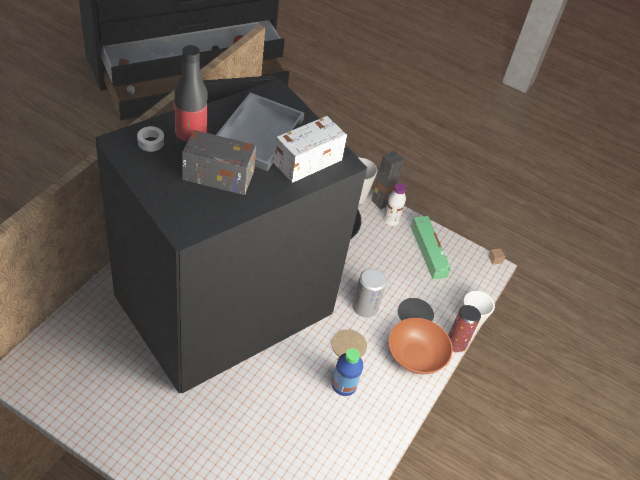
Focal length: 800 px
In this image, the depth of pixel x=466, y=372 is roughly 8.8 ft.
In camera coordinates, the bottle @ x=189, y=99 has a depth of 4.8 ft.
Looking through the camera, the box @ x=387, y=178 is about 7.0 ft away.
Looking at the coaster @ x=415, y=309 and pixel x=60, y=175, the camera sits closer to the coaster @ x=415, y=309.
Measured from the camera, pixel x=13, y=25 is 11.8 ft away.
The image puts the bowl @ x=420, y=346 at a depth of 6.4 ft.
